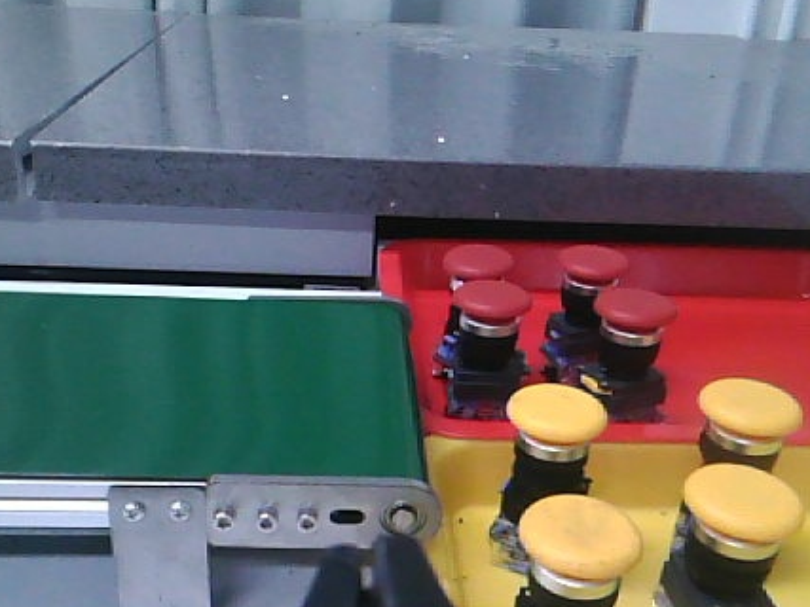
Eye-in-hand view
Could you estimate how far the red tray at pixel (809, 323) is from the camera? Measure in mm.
612
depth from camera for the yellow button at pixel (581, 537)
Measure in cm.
29.0
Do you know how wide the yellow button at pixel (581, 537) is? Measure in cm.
3.7
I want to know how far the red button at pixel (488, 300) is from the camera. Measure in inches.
17.5
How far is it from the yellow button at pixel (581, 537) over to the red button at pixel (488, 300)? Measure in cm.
17.6
